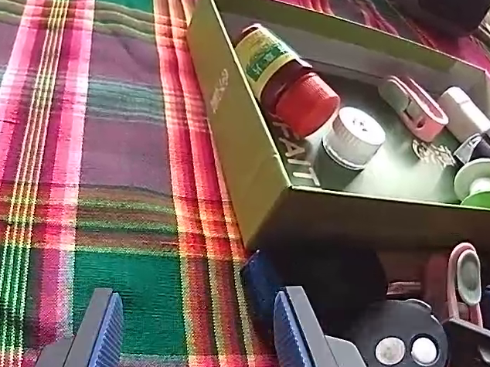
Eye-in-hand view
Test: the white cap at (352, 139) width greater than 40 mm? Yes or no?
no

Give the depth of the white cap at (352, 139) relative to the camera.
I'd say 21.8 cm.

